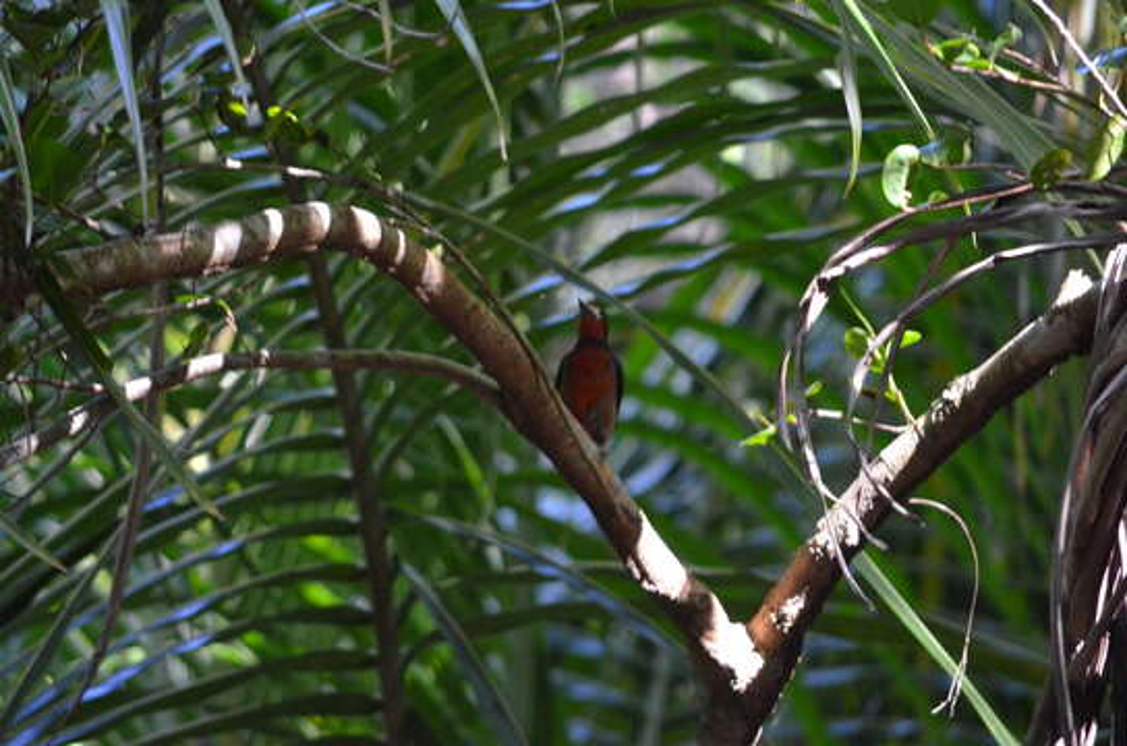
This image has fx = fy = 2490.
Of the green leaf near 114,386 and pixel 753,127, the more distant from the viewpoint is pixel 753,127.
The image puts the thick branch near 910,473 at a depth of two hundred eleven centimetres.
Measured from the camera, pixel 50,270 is one hundred ninety-two centimetres away.
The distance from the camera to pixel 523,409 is two hundred fourteen centimetres.
